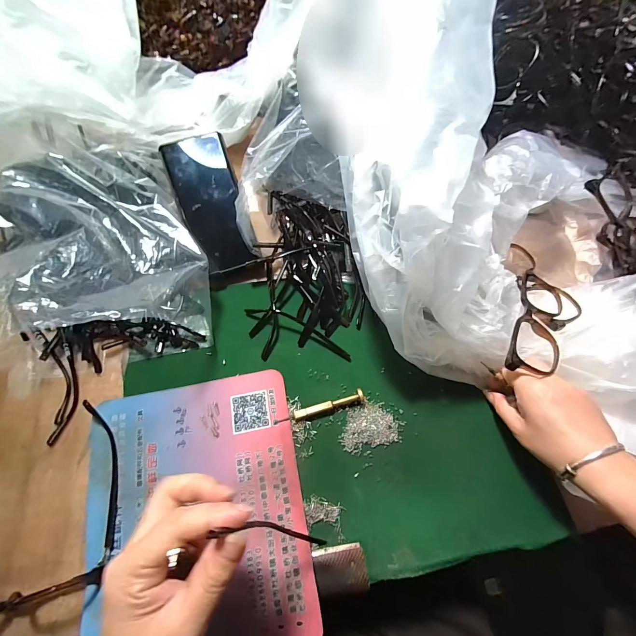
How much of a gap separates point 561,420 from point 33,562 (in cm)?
47.6

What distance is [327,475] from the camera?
314mm

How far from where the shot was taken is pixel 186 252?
0.332 metres

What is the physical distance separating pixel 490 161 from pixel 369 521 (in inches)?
15.17

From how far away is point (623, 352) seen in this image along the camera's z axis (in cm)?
28.3

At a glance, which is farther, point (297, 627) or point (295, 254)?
point (295, 254)

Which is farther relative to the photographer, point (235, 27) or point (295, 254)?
point (235, 27)

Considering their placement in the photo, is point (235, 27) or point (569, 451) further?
point (235, 27)

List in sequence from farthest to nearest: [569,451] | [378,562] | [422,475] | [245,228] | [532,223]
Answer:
[532,223] > [245,228] > [422,475] > [378,562] > [569,451]

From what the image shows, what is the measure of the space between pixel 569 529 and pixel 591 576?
3.266ft

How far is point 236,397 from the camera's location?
338 millimetres

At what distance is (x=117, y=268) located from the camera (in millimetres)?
295

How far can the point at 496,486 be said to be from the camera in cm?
31.2

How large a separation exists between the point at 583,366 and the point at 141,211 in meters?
0.468

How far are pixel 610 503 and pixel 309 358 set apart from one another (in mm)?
273

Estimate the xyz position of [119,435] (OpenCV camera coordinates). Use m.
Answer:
(-0.202, 0.119, 0.323)

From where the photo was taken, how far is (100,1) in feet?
1.103

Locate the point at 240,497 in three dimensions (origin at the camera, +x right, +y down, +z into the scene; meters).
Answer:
(-0.074, 0.172, 0.304)

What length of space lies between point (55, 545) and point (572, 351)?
0.514 metres

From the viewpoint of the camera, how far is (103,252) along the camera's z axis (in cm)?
29.2

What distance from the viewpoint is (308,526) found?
0.295m

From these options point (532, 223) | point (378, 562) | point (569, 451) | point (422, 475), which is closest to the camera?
point (569, 451)

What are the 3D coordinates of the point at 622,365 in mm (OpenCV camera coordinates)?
(270, 42, 282)
